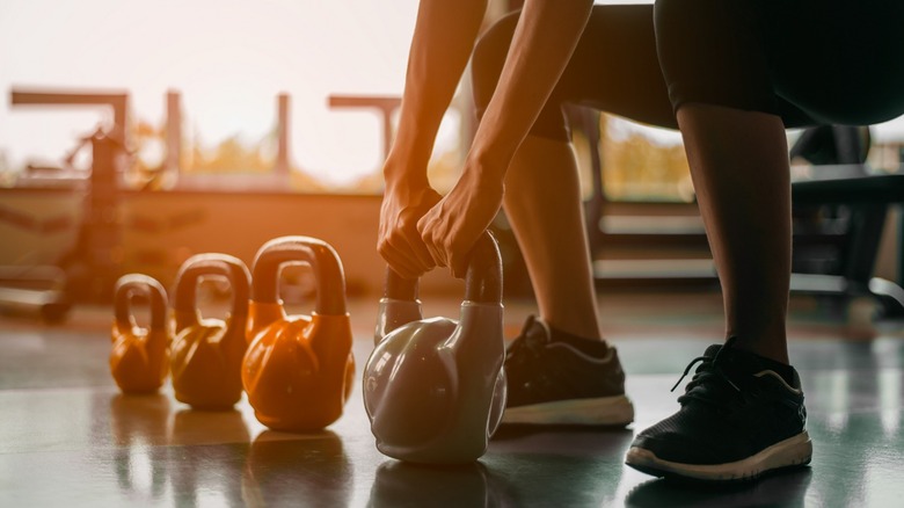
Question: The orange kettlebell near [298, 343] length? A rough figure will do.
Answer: 0.3 m, roughly.

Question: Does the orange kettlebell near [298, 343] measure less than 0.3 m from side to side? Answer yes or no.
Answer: Yes

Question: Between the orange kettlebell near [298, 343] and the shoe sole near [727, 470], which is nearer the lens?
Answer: The shoe sole sits closer.

